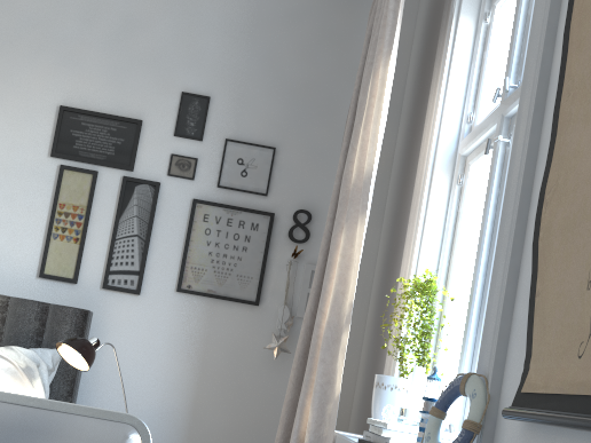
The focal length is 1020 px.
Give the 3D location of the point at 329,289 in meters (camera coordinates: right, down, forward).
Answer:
(0.12, 0.24, 3.57)

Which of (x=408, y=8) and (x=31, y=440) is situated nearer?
(x=31, y=440)

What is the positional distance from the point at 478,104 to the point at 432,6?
93 cm

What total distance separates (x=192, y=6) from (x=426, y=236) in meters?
1.75

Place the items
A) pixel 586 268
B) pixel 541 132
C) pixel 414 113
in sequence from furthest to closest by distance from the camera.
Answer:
pixel 414 113 → pixel 541 132 → pixel 586 268

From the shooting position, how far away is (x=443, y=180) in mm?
3531

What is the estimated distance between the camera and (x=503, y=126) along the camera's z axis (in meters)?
2.99

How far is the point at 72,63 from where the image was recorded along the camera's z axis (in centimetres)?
453

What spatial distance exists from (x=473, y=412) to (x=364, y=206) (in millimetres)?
1333

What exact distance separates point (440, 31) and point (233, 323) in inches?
59.8

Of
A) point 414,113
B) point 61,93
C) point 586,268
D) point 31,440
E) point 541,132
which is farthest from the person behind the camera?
point 61,93

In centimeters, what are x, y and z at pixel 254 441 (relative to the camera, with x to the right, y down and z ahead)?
(-18, 95, 434)

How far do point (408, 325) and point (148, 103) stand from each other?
5.82ft

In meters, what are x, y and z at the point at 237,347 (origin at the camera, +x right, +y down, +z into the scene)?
(-0.25, 0.55, 4.40)

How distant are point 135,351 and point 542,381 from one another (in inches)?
109

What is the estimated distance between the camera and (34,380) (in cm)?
396

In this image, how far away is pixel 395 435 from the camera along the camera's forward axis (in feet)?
8.62

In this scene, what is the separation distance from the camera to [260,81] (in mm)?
4581

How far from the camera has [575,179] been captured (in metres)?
1.85

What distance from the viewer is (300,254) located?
4.48 m

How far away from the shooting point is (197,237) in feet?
14.6

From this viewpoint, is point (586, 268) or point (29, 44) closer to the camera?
point (586, 268)
